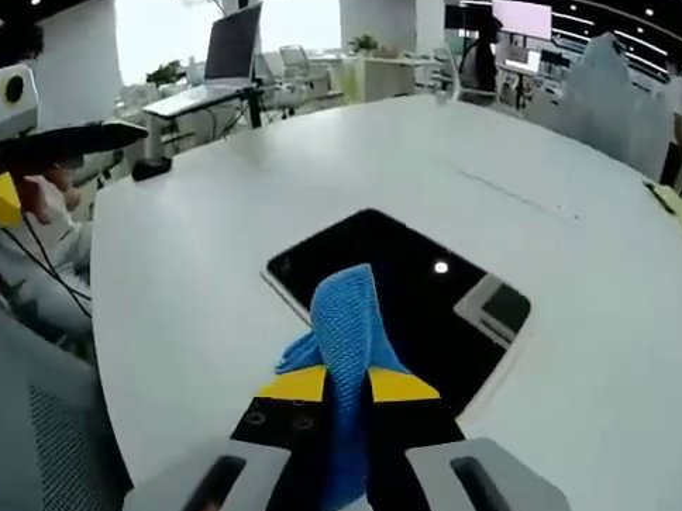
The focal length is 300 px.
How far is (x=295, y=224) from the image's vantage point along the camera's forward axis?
36.4 cm

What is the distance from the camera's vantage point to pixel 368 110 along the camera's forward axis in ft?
2.669

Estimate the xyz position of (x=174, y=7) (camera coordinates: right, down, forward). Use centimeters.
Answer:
(-236.1, -346.1, 256.6)

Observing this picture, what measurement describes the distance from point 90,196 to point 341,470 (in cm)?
325.7

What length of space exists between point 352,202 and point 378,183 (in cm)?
6.7

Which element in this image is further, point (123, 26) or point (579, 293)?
point (123, 26)

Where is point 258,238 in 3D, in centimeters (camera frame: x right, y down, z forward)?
(-9.8, -2.0, 34.5)

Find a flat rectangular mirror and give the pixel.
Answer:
(422, 300)

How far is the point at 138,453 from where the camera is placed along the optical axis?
0.147 metres

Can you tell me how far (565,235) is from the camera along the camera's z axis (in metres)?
0.327

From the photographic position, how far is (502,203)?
39.1 centimetres

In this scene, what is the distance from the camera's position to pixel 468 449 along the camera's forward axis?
0.056 m

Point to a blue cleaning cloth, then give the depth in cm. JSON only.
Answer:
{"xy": [351, 327], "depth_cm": 11.8}

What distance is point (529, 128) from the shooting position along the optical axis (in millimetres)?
730

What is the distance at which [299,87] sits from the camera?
3567mm

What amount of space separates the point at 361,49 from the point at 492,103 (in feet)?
8.651

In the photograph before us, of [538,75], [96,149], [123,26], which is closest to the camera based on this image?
[96,149]

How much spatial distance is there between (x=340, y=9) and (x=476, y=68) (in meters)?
3.983
